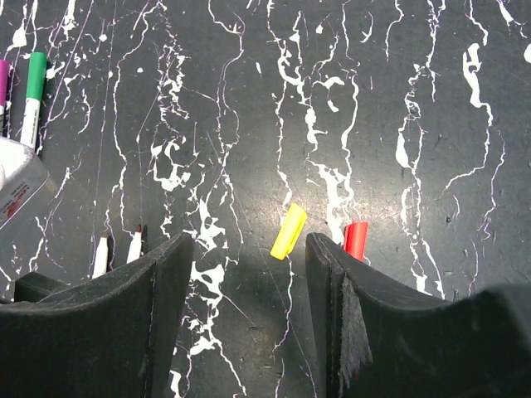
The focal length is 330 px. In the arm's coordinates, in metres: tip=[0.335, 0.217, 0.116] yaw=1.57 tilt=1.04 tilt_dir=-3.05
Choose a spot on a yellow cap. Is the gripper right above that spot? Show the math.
Yellow cap: pixel (295, 217)
Going straight down, the gripper lands at: (271, 244)
Offset right in the picture ≈ 0.019 m
Offset up in the picture ≈ 0.019 m
Picture right, in the arm's axes = (cos(yaw), sin(yaw)) = (cos(1.57), sin(1.57)) = (0.001, 1.000)
Picture up, in the arm's axes = (-sin(yaw), cos(yaw)) = (-1.000, 0.001)
Move = offset right × picture right + offset up × picture up = 0.019 × (0.001, 1.000) + 0.019 × (-1.000, 0.001) = (-0.019, 0.019) m
Target = tip + move = (0.335, 0.217) + (-0.019, 0.019) = (0.316, 0.236) m
Length of the move = √((-0.019)² + 0.019²) = 0.027 m
Lined up (within 0.02 m)? 0.027 ≥ 0.02, so no
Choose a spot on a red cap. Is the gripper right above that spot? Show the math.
Red cap: pixel (354, 231)
Going straight down, the gripper lands at: (271, 244)
Offset right in the picture ≈ 0.061 m
Offset up in the picture ≈ 0.008 m
Picture right, in the arm's axes = (cos(yaw), sin(yaw)) = (cos(1.57), sin(1.57)) = (0.001, 1.000)
Picture up, in the arm's axes = (-sin(yaw), cos(yaw)) = (-1.000, 0.001)
Move = offset right × picture right + offset up × picture up = 0.061 × (0.001, 1.000) + 0.008 × (-1.000, 0.001) = (-0.008, 0.061) m
Target = tip + move = (0.335, 0.217) + (-0.008, 0.061) = (0.327, 0.278) m
Length of the move = √((-0.008)² + 0.061²) = 0.062 m
Lined up (within 0.02 m)? 0.062 ≥ 0.02, so no
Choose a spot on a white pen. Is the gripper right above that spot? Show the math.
White pen: pixel (102, 252)
Going straight down, the gripper lands at: (271, 244)
Offset right in the picture ≈ -0.133 m
Offset up in the picture ≈ -0.006 m
Picture right, in the arm's axes = (cos(yaw), sin(yaw)) = (cos(1.57), sin(1.57)) = (0.001, 1.000)
Picture up, in the arm's axes = (-sin(yaw), cos(yaw)) = (-1.000, 0.001)
Move = offset right × picture right + offset up × picture up = -0.133 × (0.001, 1.000) + (-0.006) × (-1.000, 0.001) = (0.006, -0.133) m
Target = tip + move = (0.335, 0.217) + (0.006, -0.133) = (0.341, 0.084) m
Length of the move = √(0.006² + (-0.133)²) = 0.133 m
Lined up (within 0.02 m)? 0.133 ≥ 0.02, so no
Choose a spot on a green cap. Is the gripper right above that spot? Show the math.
Green cap: pixel (37, 60)
Going straight down, the gripper lands at: (271, 244)
Offset right in the picture ≈ -0.199 m
Offset up in the picture ≈ 0.157 m
Picture right, in the arm's axes = (cos(yaw), sin(yaw)) = (cos(1.57), sin(1.57)) = (0.001, 1.000)
Picture up, in the arm's axes = (-sin(yaw), cos(yaw)) = (-1.000, 0.001)
Move = offset right × picture right + offset up × picture up = -0.199 × (0.001, 1.000) + 0.157 × (-1.000, 0.001) = (-0.157, -0.199) m
Target = tip + move = (0.335, 0.217) + (-0.157, -0.199) = (0.178, 0.018) m
Length of the move = √((-0.157)² + (-0.199)²) = 0.253 m
Lined up (within 0.02 m)? 0.253 ≥ 0.02, so no
